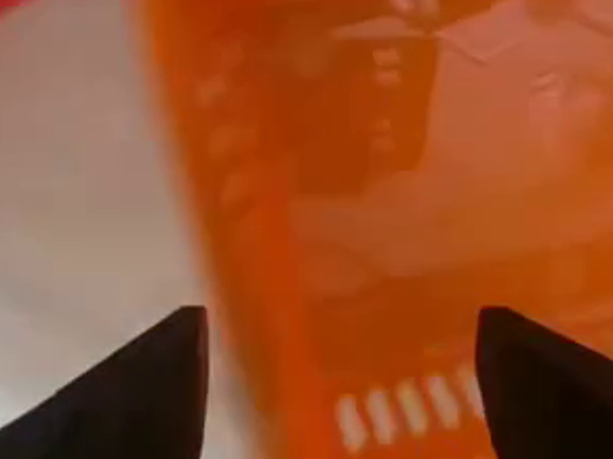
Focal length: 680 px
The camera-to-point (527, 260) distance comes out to 15.2 cm.
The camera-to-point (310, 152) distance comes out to 13.5 cm.
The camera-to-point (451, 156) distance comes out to 14.1 cm.
